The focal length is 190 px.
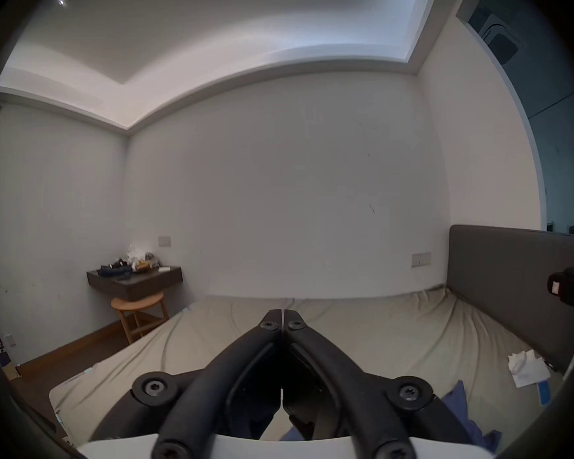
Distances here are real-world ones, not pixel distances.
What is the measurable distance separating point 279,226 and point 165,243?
1140mm

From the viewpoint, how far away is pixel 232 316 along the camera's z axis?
1.103 m

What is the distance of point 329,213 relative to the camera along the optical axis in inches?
50.09

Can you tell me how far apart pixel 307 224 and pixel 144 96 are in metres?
2.437

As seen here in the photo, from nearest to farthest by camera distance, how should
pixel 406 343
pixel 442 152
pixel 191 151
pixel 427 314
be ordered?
pixel 406 343 → pixel 427 314 → pixel 442 152 → pixel 191 151

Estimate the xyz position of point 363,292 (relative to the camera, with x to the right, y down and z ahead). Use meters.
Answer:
(0.558, 0.463, 1.253)

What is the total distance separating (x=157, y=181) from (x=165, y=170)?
144 mm

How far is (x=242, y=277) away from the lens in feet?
4.638

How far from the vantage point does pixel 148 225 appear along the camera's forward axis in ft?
5.205

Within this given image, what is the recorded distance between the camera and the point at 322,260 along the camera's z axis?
1298 mm

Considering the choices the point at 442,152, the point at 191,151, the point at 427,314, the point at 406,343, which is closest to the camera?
the point at 406,343

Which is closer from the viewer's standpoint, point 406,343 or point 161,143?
point 406,343

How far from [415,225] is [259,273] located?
1.213m

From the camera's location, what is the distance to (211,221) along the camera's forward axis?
56.57 inches

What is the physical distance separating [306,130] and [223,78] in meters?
0.892

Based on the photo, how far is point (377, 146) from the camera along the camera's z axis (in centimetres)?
117.4

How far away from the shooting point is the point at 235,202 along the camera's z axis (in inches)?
54.80

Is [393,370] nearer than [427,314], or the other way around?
[393,370]

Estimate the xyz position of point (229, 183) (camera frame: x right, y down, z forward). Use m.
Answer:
(-0.449, -0.364, 1.394)

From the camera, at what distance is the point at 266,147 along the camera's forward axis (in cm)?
132.8

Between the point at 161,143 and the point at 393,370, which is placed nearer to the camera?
the point at 393,370

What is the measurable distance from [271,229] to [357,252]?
0.632 metres

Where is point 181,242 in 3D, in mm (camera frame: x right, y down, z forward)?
(-952, 119, 1510)
